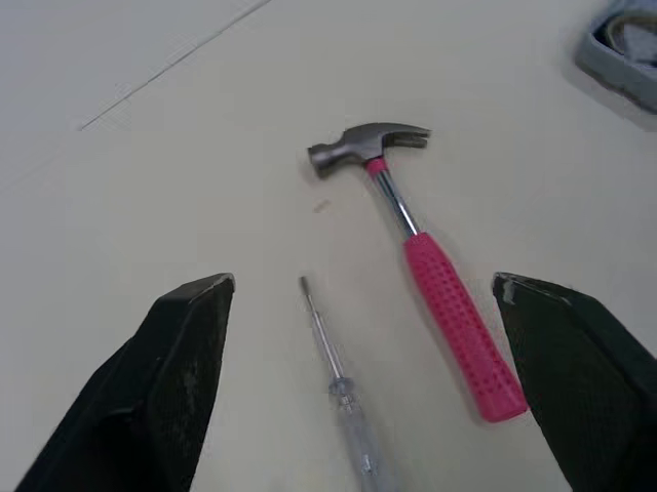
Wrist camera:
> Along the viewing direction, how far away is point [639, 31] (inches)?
Estimated at 9.9 inches.
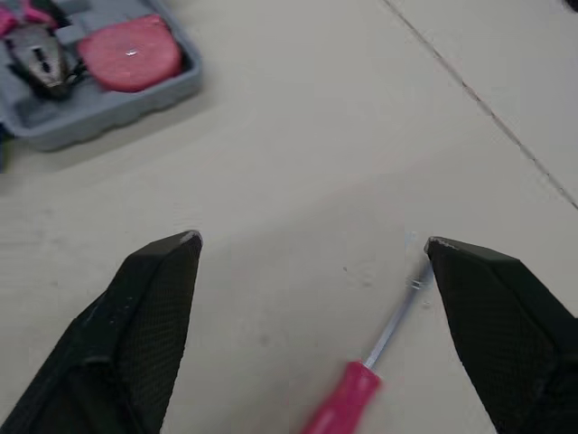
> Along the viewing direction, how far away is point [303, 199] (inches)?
Estimated at 8.4 inches.
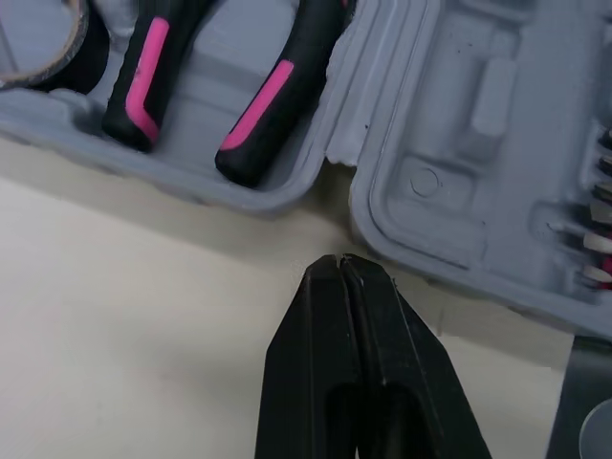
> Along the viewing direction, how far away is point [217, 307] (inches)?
Estimated at 3.9 inches.
